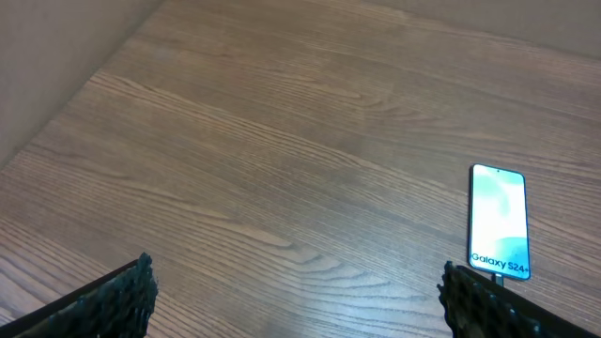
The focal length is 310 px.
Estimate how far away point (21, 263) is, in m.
0.399
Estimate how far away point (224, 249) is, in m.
0.408
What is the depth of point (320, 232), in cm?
41.9
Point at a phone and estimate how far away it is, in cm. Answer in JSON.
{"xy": [500, 245], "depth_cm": 40.4}
